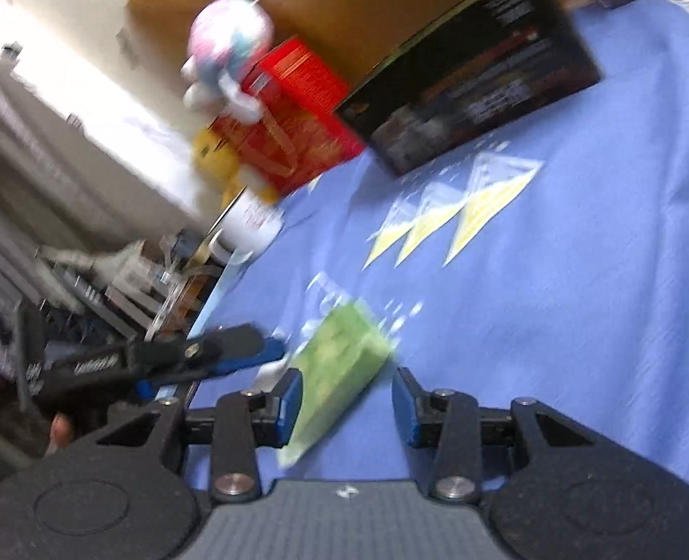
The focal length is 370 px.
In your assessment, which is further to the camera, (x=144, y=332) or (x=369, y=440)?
(x=144, y=332)

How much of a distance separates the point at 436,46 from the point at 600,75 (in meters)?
0.108

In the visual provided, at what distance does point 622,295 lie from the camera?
10.0 centimetres

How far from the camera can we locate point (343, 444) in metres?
0.163

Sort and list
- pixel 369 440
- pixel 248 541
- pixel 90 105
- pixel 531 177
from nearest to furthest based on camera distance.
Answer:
1. pixel 248 541
2. pixel 369 440
3. pixel 531 177
4. pixel 90 105

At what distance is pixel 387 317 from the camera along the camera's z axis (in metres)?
0.206

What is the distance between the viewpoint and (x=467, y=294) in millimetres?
166

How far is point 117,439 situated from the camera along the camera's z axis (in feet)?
0.221

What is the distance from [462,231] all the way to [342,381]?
0.105m

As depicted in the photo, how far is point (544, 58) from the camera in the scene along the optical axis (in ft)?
0.572

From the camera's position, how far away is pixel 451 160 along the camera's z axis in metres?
0.255

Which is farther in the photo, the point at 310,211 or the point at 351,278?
the point at 310,211

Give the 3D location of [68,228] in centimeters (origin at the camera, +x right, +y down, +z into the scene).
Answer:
(-103.6, -19.7, 111.1)

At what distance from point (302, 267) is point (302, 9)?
15.31 inches

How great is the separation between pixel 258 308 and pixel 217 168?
348 millimetres

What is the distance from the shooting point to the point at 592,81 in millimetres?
169

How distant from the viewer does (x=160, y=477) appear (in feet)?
0.171

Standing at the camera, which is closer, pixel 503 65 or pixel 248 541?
pixel 248 541

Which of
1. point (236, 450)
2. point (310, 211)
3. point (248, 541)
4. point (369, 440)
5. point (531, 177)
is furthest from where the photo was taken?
point (310, 211)

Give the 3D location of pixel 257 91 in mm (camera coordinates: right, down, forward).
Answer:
(-120, -259, 456)

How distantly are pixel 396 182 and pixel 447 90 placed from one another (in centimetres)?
10.0

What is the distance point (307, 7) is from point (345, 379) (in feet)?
1.701

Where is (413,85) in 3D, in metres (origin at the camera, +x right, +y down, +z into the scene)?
(0.049, -0.137, 0.234)
